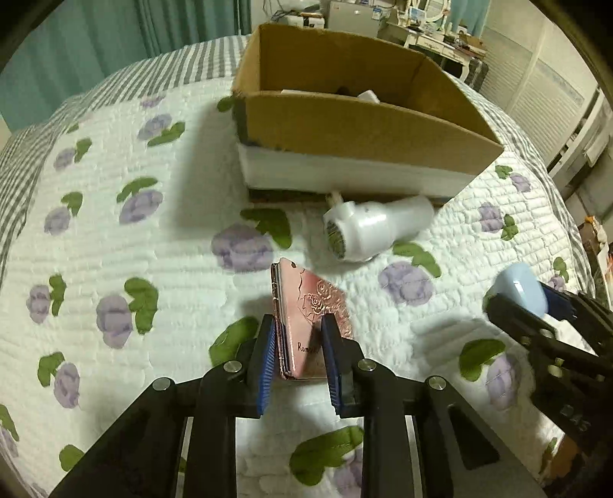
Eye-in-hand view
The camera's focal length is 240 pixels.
Question: What distance is the bed located at (153,237) from the camera at? [mm] A rough figure will do. Digits only.
Answer: 173

Question: What's the distance between the bed located at (153,237) and the surface at (241,74)? [mm] A rough figure will do. Digits only.
Answer: 144

Question: Distance from the surface at (482,215) to the pink tin located at (306,326)? [mm] A rough figure will do. Digits only.
Answer: 253

Question: Please give distance of the surface at (487,288) from the surface at (475,247). [mm] A rough figure will do. Digits only.
Answer: 49

Question: depth from camera for the pink tin located at (306,326)
[mm] A rough figure will do. Digits only.
Answer: 118

Question: The surface at (475,247) is it farther from camera than the surface at (117,325)?
Answer: Yes

Question: Checking: how far is the surface at (223,79) from the surface at (145,122)? [mm] A rough figure will do. Digits only.
Answer: 125

